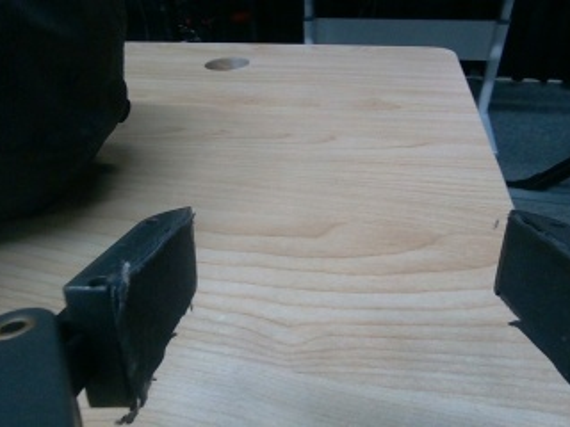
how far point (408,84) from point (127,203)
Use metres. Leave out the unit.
0.268
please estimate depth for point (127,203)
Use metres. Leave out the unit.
0.228
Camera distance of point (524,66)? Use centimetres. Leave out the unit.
183.4
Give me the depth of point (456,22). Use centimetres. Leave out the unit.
145.2
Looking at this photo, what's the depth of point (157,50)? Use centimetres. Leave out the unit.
49.6
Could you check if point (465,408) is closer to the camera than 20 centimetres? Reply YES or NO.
YES
